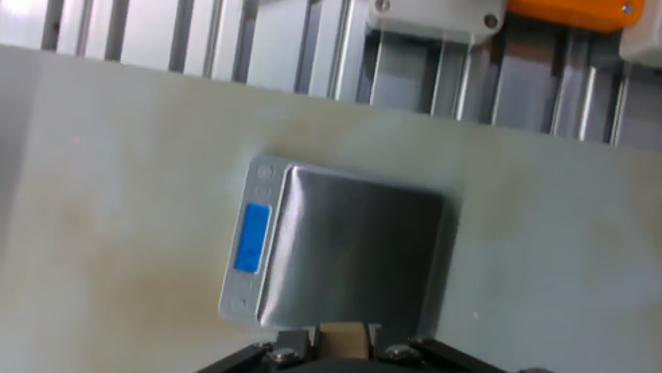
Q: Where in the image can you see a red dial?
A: Not visible
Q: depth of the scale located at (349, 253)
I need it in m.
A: 0.37 meters
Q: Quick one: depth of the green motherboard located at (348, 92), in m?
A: No green motherboard in this image
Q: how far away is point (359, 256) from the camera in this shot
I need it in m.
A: 0.37 meters
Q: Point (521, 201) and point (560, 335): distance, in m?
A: 0.09 meters
